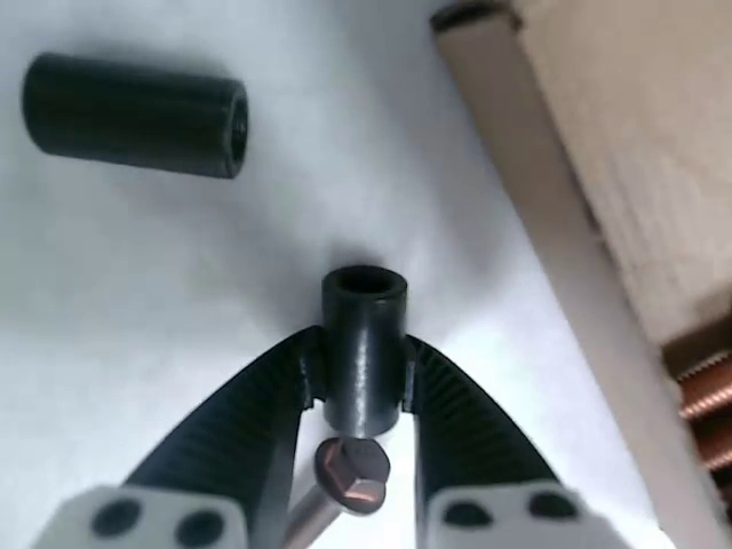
How much distance separates the camera from the loose sleeve near (135, 114) (centimetres)? No need to be exact. Write numbers in words.
eight centimetres
Range to the cardboard box near (538, 219) (centimetres)? No need to be exact. Write numbers in words.
ten centimetres
